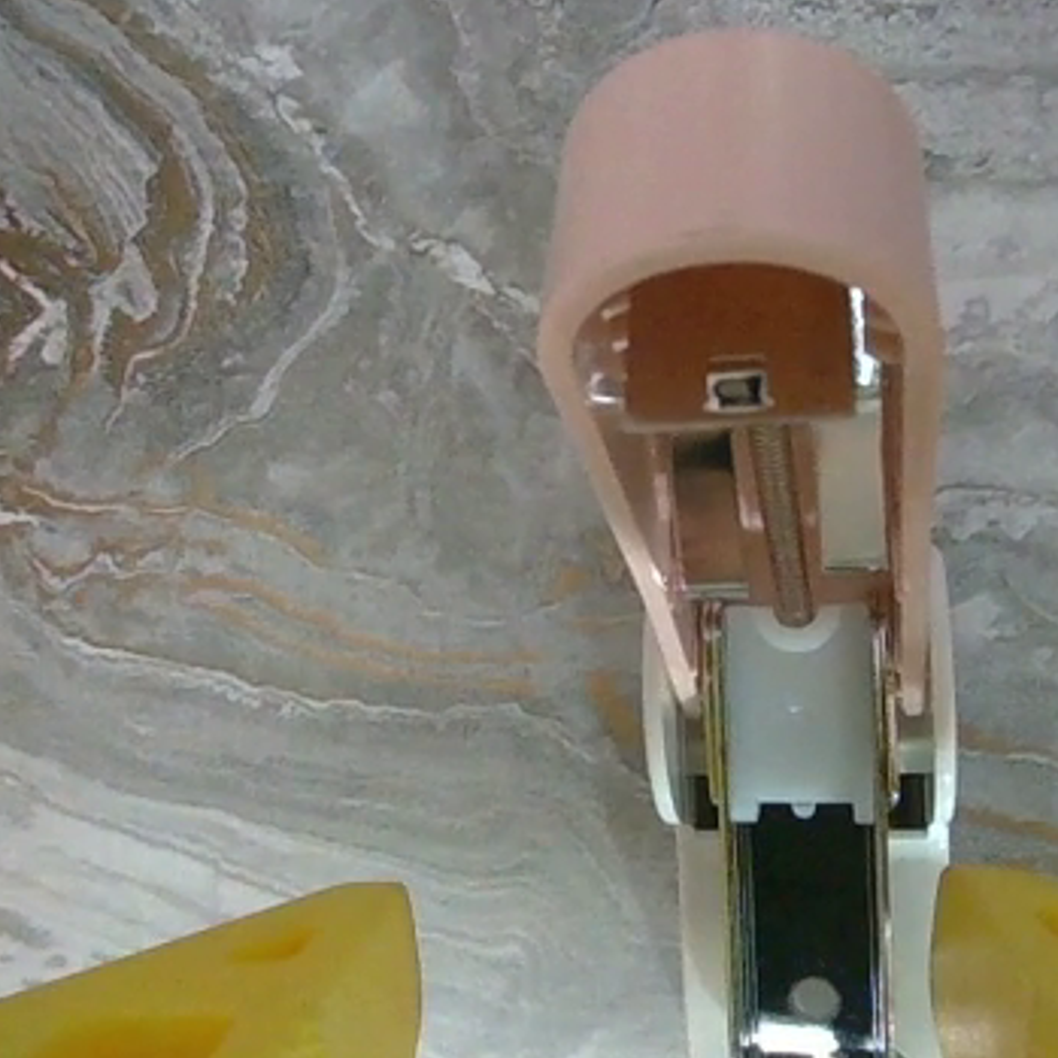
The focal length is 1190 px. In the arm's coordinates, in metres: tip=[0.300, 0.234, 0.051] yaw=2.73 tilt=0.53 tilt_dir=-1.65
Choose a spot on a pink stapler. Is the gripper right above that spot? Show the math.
Pink stapler: at (735, 180)
Where the gripper would land: (704, 880)
Error right in the picture ≈ 0.011 m
Error up in the picture ≈ 0.048 m
Picture right, in the arm's axes = (cos(yaw), sin(yaw)) = (cos(2.73), sin(2.73)) = (-0.916, 0.400)
Picture up, in the arm's axes = (-sin(yaw), cos(yaw)) = (-0.400, -0.916)
Move = error right · picture right + error up · picture up = 0.011 · (-0.916, 0.400) + 0.048 · (-0.400, -0.916) = (-0.029, -0.040) m
Goal = tip + move = (0.300, 0.234) + (-0.029, -0.040) = (0.271, 0.194) m
Length of the move = √((-0.029)² + (-0.040)²) = 0.049 m
Lined up (within 0.02 m)? 0.049 ≥ 0.02, so no
